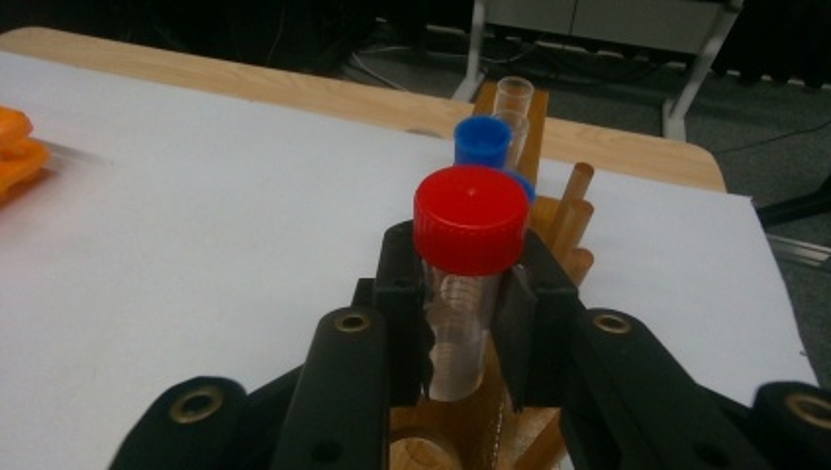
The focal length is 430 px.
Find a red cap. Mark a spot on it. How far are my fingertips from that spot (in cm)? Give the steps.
Where the fingertips would meet: at (448, 259), depth ~ 11.2 cm
Red cap: at (471, 200), depth ~ 8.1 cm
Forward = object depth - fingertip depth = 8.1 - 11.2 = -3.1 cm
Right of the fingertips ~ 0.2 cm
Down from the fingertips ~ -1.3 cm
Total distance = sqrt(forward**2 + right**2 + down**2) = sqrt((-3.1)**2 + 0.2**2 + (-1.3)**2) = 3.4 cm
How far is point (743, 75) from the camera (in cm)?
172.0
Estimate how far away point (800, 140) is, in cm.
149.1
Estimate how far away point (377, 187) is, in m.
0.298
